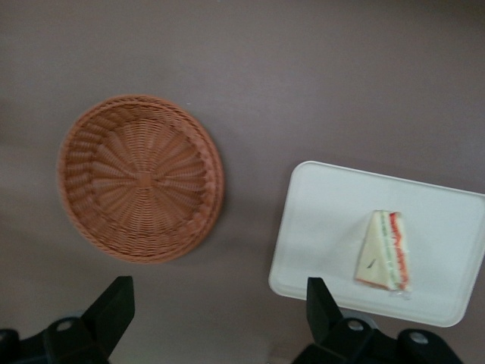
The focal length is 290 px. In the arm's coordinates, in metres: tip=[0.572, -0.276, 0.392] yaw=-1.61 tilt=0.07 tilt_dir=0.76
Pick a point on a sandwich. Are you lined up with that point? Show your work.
Sandwich: pixel (386, 251)
Where the gripper would land: (248, 190)
Gap right in the picture ≈ 0.233 m
Gap up in the picture ≈ -0.098 m
Picture right, in the arm's axes = (cos(yaw), sin(yaw)) = (cos(-1.61), sin(-1.61)) = (-0.039, -0.999)
Picture up, in the arm's axes = (-sin(yaw), cos(yaw)) = (0.999, -0.039)
Move = gap right × picture right + gap up × picture up = 0.233 × (-0.039, -0.999) + (-0.098) × (0.999, -0.039) = (-0.107, -0.229) m
New position = tip + move = (0.572, -0.276) + (-0.107, -0.229) = (0.465, -0.505) m
Distance to move = √((-0.107)² + (-0.229)²) = 0.253 m
Lined up (within 0.02 m)? 0.253 ≥ 0.02, so no
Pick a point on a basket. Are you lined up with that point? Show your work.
Basket: pixel (140, 178)
Where the gripper would land: (248, 190)
Gap right in the picture ≈ -0.198 m
Gap up in the picture ≈ 0.024 m
Picture right, in the arm's axes = (cos(yaw), sin(yaw)) = (cos(-1.61), sin(-1.61)) = (-0.039, -0.999)
Picture up, in the arm's axes = (-sin(yaw), cos(yaw)) = (0.999, -0.039)
Move = gap right × picture right + gap up × picture up = -0.198 × (-0.039, -0.999) + 0.024 × (0.999, -0.039) = (0.032, 0.197) m
New position = tip + move = (0.572, -0.276) + (0.032, 0.197) = (0.604, -0.079) m
Distance to move = √(0.032² + 0.197²) = 0.200 m
Lined up (within 0.02 m)? 0.200 ≥ 0.02, so no
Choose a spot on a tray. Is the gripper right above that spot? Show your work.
Tray: pixel (333, 228)
Where the gripper would land: (248, 190)
Gap right in the picture ≈ 0.160 m
Gap up in the picture ≈ -0.075 m
Picture right, in the arm's axes = (cos(yaw), sin(yaw)) = (cos(-1.61), sin(-1.61)) = (-0.039, -0.999)
Picture up, in the arm's axes = (-sin(yaw), cos(yaw)) = (0.999, -0.039)
Move = gap right × picture right + gap up × picture up = 0.160 × (-0.039, -0.999) + (-0.075) × (0.999, -0.039) = (-0.081, -0.157) m
New position = tip + move = (0.572, -0.276) + (-0.081, -0.157) = (0.491, -0.433) m
Distance to move = √((-0.081)² + (-0.157)²) = 0.177 m
Lined up (within 0.02 m)? 0.177 ≥ 0.02, so no
